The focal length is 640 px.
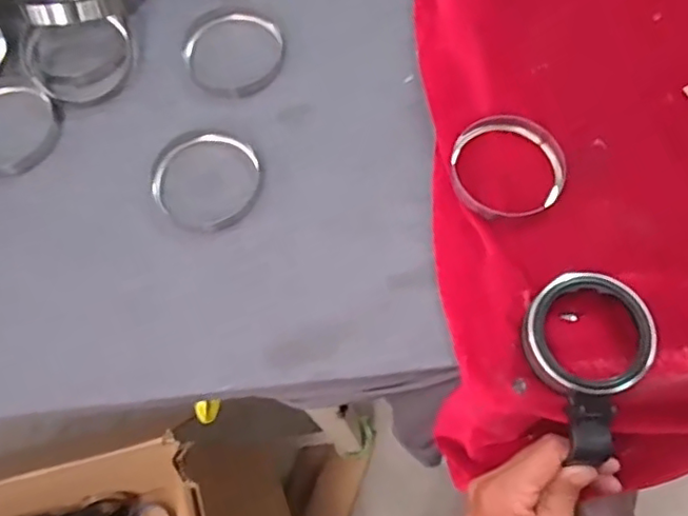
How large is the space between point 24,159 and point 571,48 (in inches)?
15.22

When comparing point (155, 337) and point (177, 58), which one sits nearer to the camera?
point (155, 337)

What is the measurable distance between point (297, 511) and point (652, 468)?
643 mm

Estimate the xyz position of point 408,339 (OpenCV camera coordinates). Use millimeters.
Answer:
(41, 51, 394)

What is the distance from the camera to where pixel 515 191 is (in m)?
0.41

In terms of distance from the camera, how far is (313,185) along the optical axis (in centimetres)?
43.2

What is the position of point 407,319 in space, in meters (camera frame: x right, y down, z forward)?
(0.040, 0.039, 0.398)

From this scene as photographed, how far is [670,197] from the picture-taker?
396mm

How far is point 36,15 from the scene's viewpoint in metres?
0.45

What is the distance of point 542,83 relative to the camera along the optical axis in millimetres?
430

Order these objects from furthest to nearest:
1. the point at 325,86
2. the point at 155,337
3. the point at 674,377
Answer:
1. the point at 325,86
2. the point at 155,337
3. the point at 674,377

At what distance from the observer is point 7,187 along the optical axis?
0.45 m

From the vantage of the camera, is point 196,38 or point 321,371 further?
point 196,38

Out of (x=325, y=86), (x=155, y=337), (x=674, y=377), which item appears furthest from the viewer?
(x=325, y=86)

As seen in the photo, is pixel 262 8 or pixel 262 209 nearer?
pixel 262 209

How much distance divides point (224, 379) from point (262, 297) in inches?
2.26

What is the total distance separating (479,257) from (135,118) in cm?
25.9

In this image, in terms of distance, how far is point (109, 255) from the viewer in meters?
0.43

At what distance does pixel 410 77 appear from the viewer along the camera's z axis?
1.489 feet

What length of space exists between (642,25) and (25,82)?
439 mm

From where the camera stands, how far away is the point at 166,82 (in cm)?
46.5

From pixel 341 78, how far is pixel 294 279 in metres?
0.15

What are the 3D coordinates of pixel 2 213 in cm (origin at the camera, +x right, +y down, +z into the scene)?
(-22.8, -2.9, 44.4)
